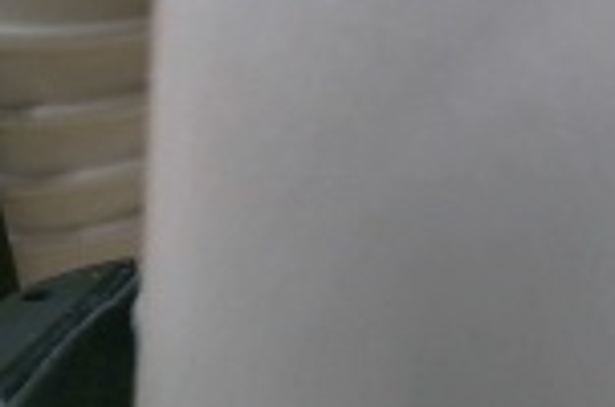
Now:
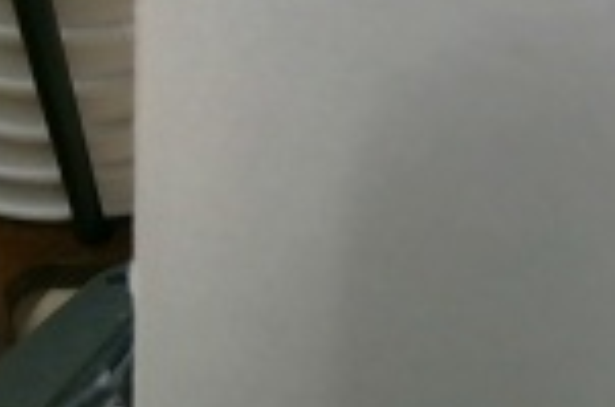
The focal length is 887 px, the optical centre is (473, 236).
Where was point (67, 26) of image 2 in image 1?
[16, 231]
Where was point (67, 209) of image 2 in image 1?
out of view
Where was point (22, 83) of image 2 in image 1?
out of view
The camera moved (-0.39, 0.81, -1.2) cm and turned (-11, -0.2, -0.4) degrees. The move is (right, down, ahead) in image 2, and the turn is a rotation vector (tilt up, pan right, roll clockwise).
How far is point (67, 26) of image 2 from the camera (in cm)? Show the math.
In image 1: (16, 231)
Lens distortion: small
Without the rotation = (16, 231) rotated by (11, 0.2, 0.4) degrees = (11, 55)
Disparity in x = 11 - 67 = -56 px
Pixels from centre = 11 - 473 = -462 px
Depth = (focal length * move right - pixels from centre * move ahead) / disparity = (887 * (-0.39) - (-462) * (-1.2)) / (-56) = (-345.93 - 554.4) / (-56) = -900.33 / (-56) = 16.1 cm
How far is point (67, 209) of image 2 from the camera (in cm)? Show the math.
In image 1: out of view, so can't triangulate
Depth by eye: about 20.2 cm
